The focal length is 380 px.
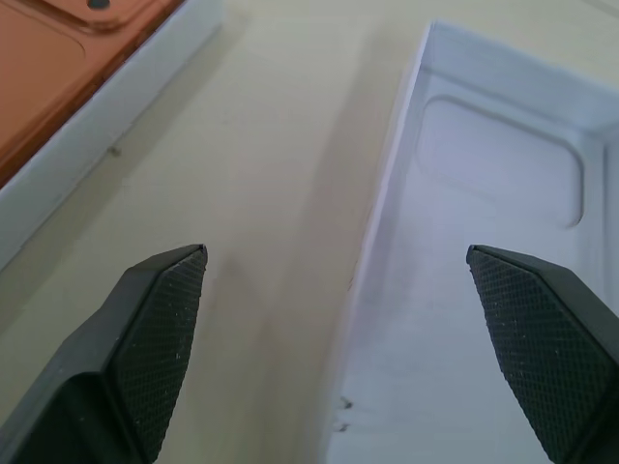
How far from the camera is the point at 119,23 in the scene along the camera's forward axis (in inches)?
4.86

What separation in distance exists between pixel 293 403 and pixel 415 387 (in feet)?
0.122

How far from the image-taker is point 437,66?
0.172 meters

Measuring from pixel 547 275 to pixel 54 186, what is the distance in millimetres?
128

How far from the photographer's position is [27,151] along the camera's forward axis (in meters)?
0.101

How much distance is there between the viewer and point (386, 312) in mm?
124

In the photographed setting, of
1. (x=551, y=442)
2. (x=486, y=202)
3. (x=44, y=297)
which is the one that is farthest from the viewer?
(x=486, y=202)

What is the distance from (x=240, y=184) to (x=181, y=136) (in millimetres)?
28

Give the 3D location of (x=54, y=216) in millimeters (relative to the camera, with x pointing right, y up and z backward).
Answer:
(-76, 5, -115)

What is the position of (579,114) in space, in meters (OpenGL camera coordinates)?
(0.130, 0.055, -0.177)

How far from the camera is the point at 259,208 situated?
134 mm

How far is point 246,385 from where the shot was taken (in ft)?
0.351

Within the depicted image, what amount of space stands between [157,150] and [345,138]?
73 mm

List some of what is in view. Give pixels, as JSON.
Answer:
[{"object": "lid", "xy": [503, 241]}]

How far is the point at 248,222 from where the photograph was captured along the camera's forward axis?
0.130 m

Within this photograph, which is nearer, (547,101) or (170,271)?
(170,271)

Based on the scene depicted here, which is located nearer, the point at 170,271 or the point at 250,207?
the point at 170,271

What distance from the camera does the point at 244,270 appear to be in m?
0.122
